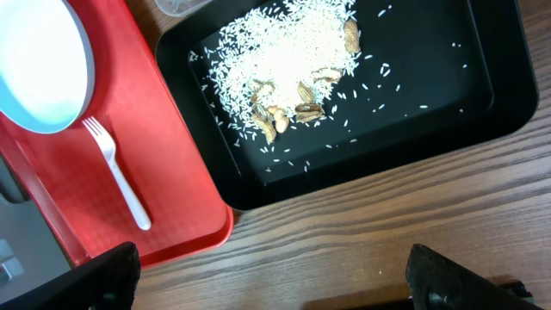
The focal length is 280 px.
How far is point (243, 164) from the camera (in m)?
0.31
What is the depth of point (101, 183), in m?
0.38
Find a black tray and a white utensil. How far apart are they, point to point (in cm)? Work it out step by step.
Black tray: pixel (479, 97), depth: about 23.2 cm
White utensil: pixel (104, 139), depth: about 34.6 cm
Offset across the image: about 38.4 cm
Depth offset = 34.6 - 23.2 = 11.4 cm
Distance = sqrt(offset across the image^2 + depth offset^2) = sqrt(38.4^2 + 11.4^2) = 40.1 cm
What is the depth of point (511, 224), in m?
0.26
